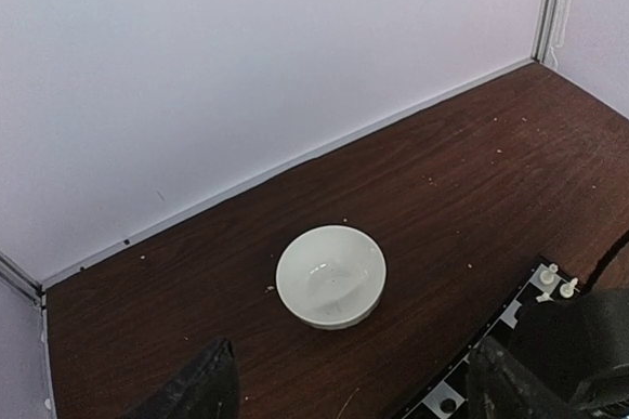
How far is the small square black-and-white checkered board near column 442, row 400 in front of your fingers, counting only the direction they point? Answer in centimeters. No need to be exact.
Answer: 12 centimetres
How much should the hand move in the plane perpendicular to the gripper's axis to point right at the small square black-and-white checkered board? Answer in centimeters. No need to be exact.
Answer: Right: 9 centimetres, down: 25 centimetres
Teleop check — nudging the hand 50 centimetres forward, would it still be short of the white bowl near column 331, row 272?
Answer: Nope
